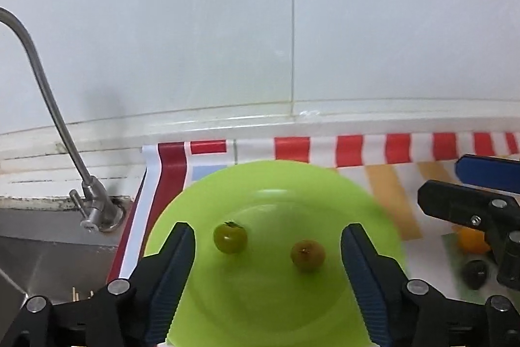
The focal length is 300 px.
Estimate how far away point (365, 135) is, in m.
0.345
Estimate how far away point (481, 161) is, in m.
0.144
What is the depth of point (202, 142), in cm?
33.5
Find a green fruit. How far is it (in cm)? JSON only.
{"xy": [228, 235], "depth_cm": 23.9}
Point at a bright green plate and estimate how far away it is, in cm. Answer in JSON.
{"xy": [253, 320], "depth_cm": 20.2}
